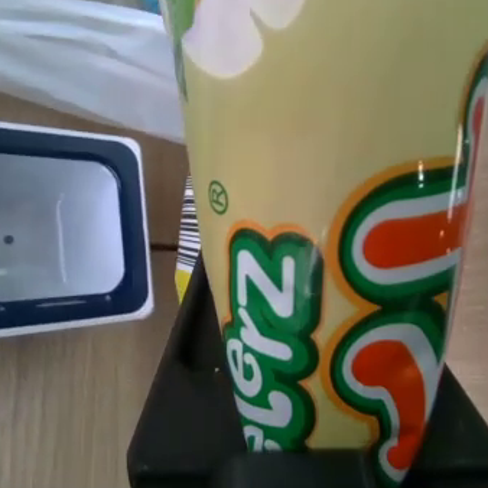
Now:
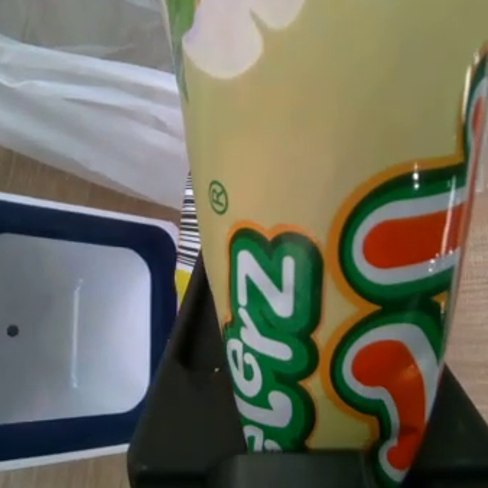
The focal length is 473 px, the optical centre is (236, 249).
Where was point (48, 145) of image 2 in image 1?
[18, 79]
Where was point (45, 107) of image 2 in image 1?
[10, 45]
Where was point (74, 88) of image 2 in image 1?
[33, 25]
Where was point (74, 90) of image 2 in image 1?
[33, 27]
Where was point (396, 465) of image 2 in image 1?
on the gripper
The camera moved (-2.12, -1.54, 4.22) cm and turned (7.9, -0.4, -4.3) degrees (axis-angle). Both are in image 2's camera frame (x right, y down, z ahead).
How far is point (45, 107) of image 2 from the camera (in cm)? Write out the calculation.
In image 1: (10, 45)
Lens distortion: small
With the camera's turn undone = (10, 45) rotated by (-7.9, 0.4, 4.3) degrees = (38, 104)
Disparity in x = 38 − 45 = -7 px, too small to triangulate
Depth ≈ 21.2 cm
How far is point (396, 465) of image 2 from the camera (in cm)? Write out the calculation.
In image 1: it moves with the camera, so can't triangulate
Depth ≈ 6.7 cm
